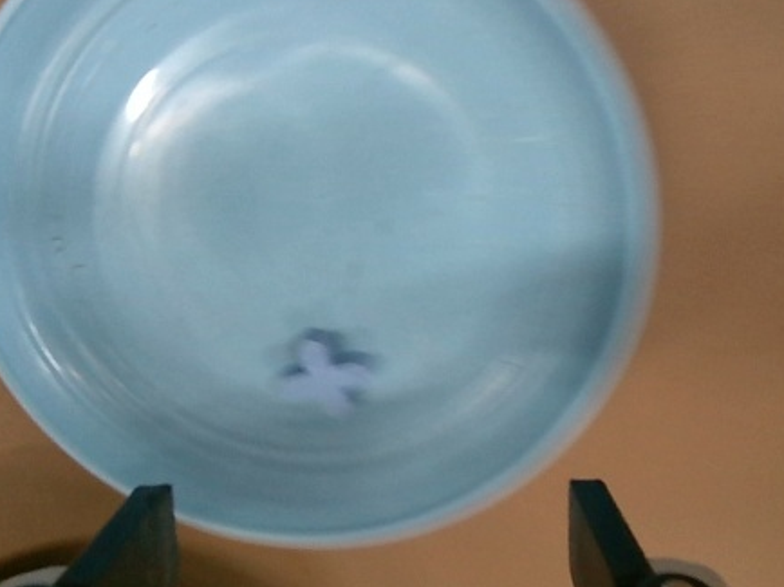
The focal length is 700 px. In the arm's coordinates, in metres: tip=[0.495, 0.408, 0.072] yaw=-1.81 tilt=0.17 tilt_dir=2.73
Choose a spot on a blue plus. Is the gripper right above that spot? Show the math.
Blue plus: at (324, 369)
Going straight down, the gripper lands at: (388, 365)
Error right in the picture ~ -0.021 m
Error up in the picture ~ -0.001 m
Picture right, in the arm's axes = (cos(yaw), sin(yaw)) = (cos(-1.81), sin(-1.81)) = (-0.237, -0.972)
Picture up, in the arm's axes = (-sin(yaw), cos(yaw)) = (0.972, -0.237)
Move = error right * picture right + error up * picture up = -0.021 * (-0.237, -0.972) + (-0.001) * (0.972, -0.237) = (0.004, 0.021) m
Target = tip + move = (0.495, 0.408) + (0.004, 0.021) = (0.499, 0.429) m
Length of the move = sqrt(0.004**2 + 0.021**2) = 0.021 m
Lined up (within 0.02 m)? 0.021 >= 0.02, so no
